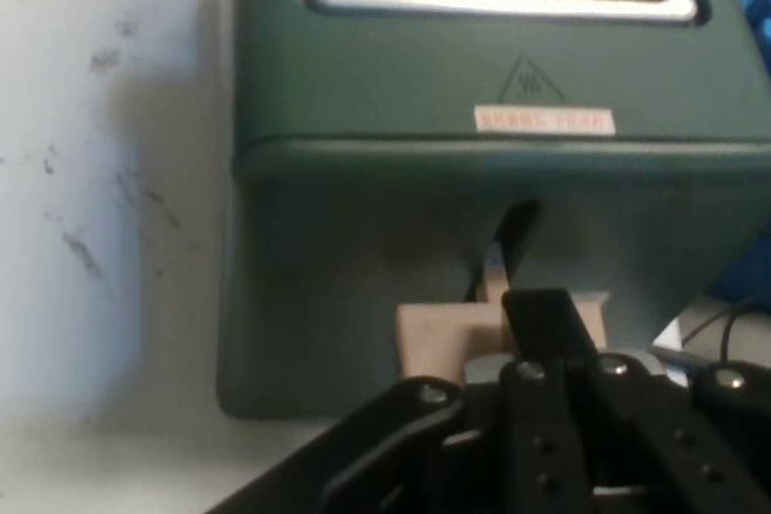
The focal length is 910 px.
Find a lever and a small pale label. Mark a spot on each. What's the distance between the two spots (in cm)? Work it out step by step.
Lever: at (447, 342), depth ≈ 18.0 cm
Small pale label: at (542, 119), depth ≈ 19.0 cm
Offset in the image plane ≈ 5.0 cm
Depth offset = 19.0 − 18.0 = 1.0 cm
Total distance = √(offset in the image plane² + depth offset²) = √(5.0² + 1.0²) = 5.1 cm
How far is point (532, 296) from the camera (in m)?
0.172
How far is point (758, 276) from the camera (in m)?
0.933
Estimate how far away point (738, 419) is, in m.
0.133
